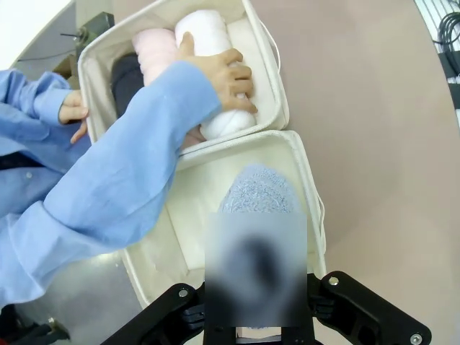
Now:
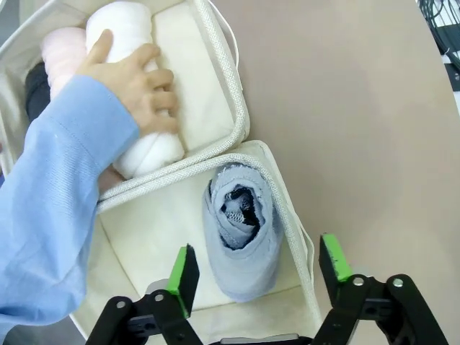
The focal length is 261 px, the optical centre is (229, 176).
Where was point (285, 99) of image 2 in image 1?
[315, 102]
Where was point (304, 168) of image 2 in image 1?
[325, 156]
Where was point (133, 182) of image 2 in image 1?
[205, 144]
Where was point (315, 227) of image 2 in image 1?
[330, 204]
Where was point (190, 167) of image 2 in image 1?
[245, 136]
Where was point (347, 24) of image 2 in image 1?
[368, 47]
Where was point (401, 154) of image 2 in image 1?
[404, 153]
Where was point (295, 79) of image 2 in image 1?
[324, 87]
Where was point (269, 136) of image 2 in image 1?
[301, 129]
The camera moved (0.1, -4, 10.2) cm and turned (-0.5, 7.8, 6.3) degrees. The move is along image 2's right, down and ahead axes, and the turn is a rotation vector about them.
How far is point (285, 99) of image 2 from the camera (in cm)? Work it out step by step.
In image 1: (315, 102)
Lens distortion: too large to triangulate
Estimated depth: about 30.4 cm
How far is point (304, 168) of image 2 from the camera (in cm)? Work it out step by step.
In image 1: (325, 156)
Lens distortion: too large to triangulate
Estimated depth: about 31.5 cm
